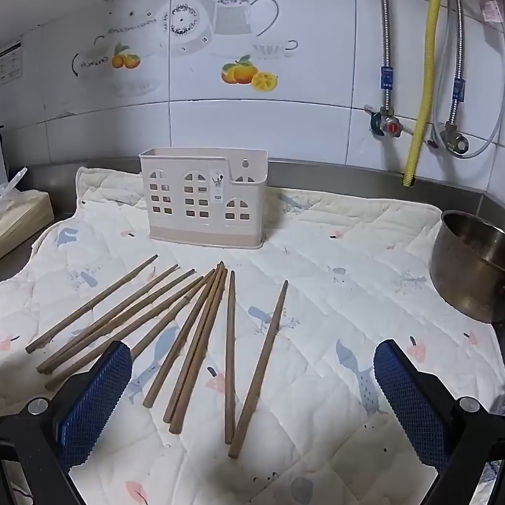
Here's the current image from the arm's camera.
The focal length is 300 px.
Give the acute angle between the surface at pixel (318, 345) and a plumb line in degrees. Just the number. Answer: 90
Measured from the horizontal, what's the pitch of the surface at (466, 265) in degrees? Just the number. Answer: 82
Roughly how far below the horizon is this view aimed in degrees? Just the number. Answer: 30
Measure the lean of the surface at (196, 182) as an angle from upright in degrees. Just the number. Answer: 3
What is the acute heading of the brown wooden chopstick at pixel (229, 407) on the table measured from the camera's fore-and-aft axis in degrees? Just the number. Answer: 3
